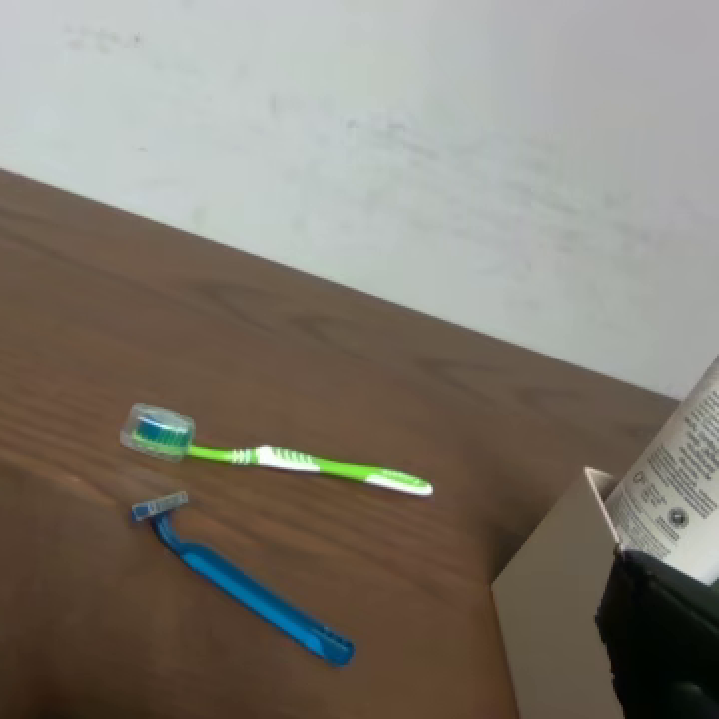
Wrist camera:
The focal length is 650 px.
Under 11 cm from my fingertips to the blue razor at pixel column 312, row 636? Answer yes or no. no
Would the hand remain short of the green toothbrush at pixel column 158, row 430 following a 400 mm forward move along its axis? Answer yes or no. no
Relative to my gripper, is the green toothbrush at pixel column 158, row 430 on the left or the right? I'd say left.
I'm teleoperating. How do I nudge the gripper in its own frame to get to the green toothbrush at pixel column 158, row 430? Move the gripper 6.4 cm left, 11.1 cm down and 22.0 cm forward.
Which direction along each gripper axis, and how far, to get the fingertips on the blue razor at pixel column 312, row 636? In the end effector's own frame, reaching the blue razor at pixel column 312, row 636 takes a move of 1.4 cm right, 15.8 cm down and 12.9 cm forward.
